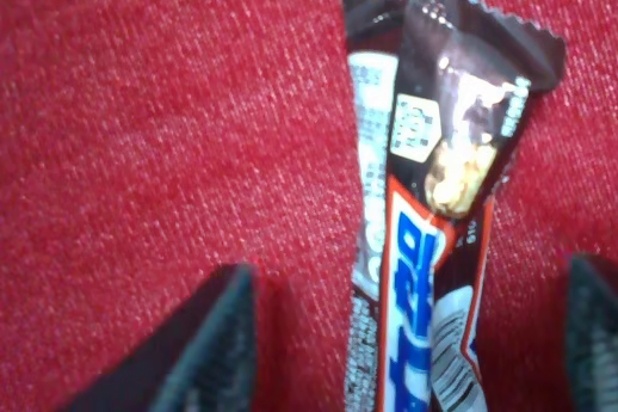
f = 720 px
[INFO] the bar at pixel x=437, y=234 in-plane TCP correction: right by 0.2 inches, up by 0.6 inches
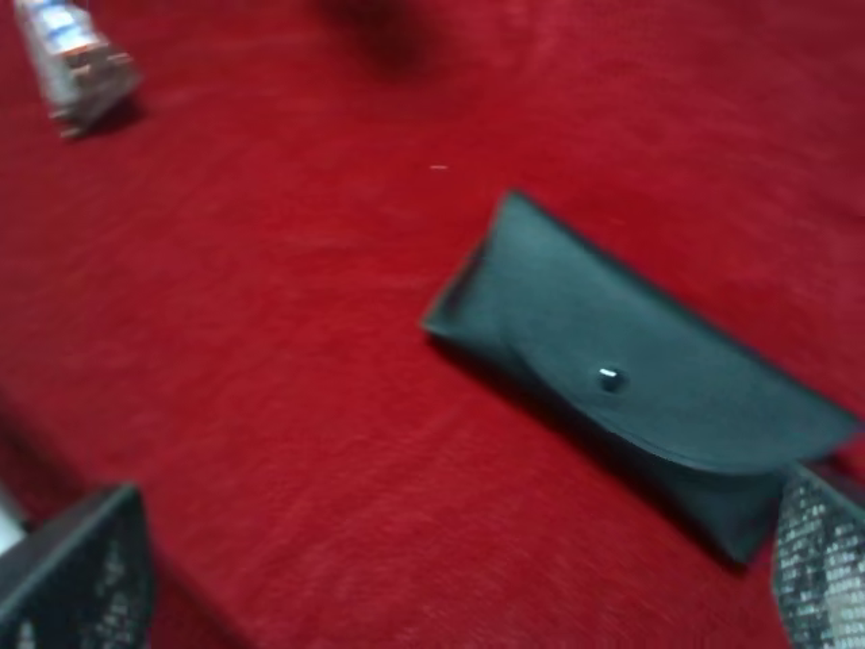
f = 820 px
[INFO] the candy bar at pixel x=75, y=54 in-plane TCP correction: left by 6.3 inches, up by 1.6 inches
